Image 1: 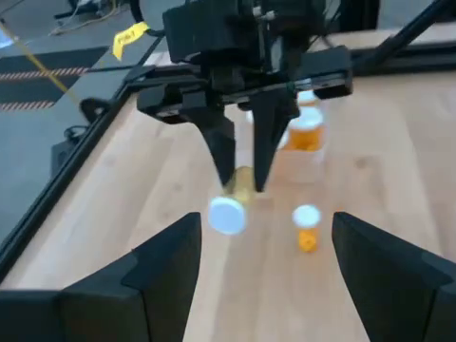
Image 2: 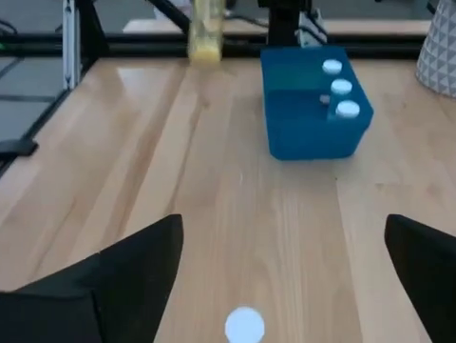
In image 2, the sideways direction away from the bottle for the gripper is left.
